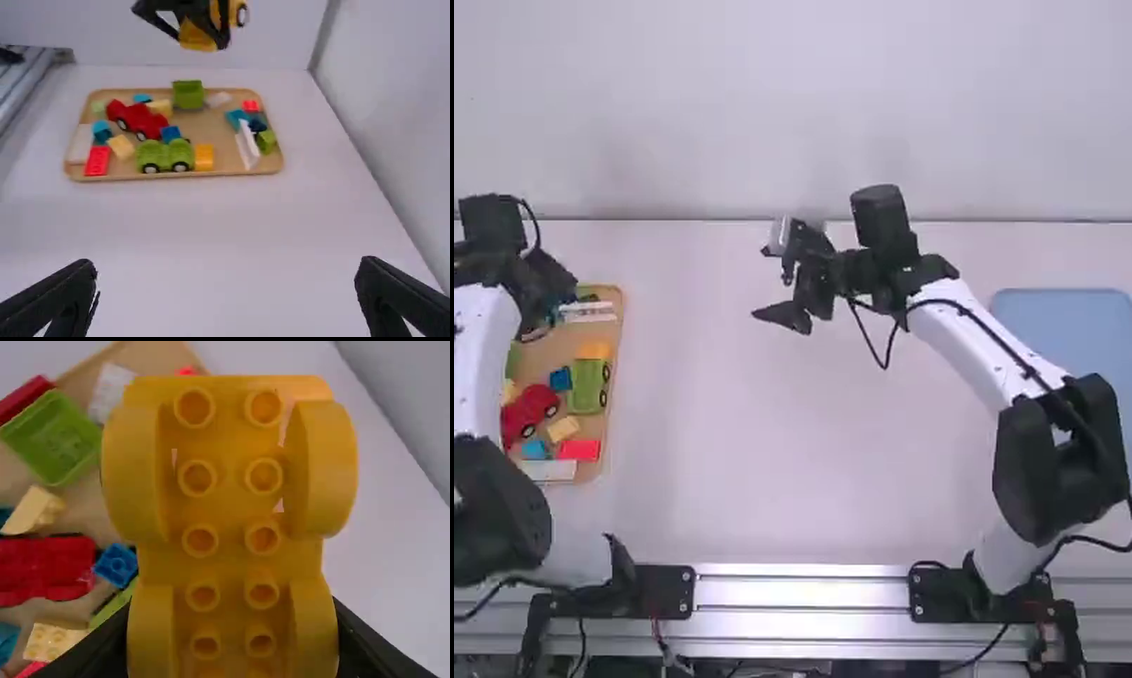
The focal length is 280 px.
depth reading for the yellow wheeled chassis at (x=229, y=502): 7.4cm.
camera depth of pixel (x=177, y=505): 7.3cm.
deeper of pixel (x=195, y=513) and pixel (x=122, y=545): Pixel (x=122, y=545).
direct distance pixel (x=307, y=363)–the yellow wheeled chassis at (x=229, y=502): 33.2cm.
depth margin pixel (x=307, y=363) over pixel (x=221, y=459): 26.4cm.
